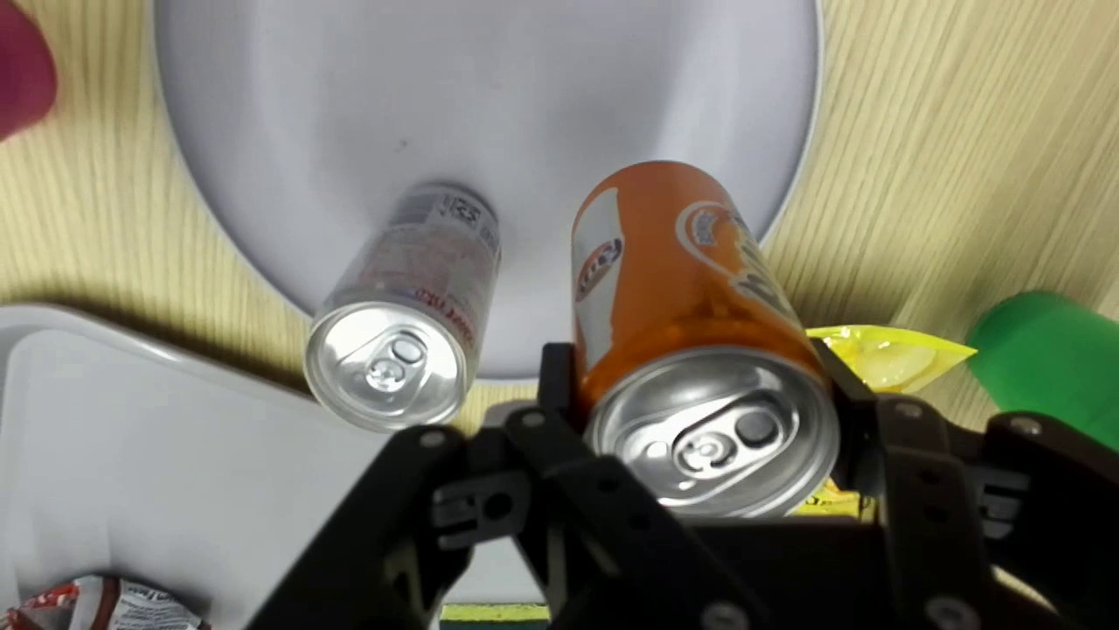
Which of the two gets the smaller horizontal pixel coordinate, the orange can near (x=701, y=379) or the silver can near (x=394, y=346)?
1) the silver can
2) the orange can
1)
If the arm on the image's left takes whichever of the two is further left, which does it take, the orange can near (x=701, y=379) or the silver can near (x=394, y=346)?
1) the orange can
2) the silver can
2)
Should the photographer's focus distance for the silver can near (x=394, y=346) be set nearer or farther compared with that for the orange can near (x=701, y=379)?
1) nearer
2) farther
2)
